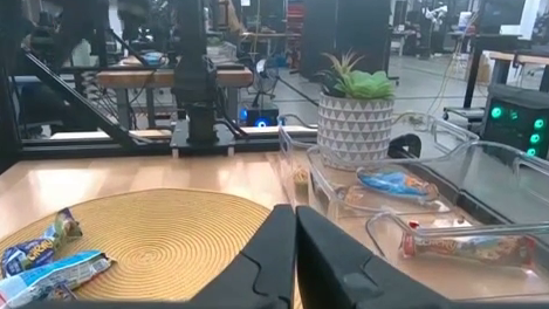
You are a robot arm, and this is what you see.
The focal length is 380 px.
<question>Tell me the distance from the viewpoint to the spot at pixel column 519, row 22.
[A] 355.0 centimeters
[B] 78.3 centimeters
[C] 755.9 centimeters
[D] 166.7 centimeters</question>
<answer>[A]</answer>
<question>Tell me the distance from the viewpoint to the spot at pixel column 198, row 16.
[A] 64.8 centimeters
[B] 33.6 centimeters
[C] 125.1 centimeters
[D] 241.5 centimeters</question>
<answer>[A]</answer>
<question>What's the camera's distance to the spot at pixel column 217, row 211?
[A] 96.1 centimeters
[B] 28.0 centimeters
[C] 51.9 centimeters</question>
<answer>[C]</answer>
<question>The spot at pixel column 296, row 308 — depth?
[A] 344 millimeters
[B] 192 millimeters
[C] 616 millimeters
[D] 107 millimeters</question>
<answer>[A]</answer>
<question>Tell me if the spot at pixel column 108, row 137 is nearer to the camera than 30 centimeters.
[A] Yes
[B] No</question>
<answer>[B]</answer>
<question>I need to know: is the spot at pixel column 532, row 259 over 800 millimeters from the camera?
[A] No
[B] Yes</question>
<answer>[A]</answer>
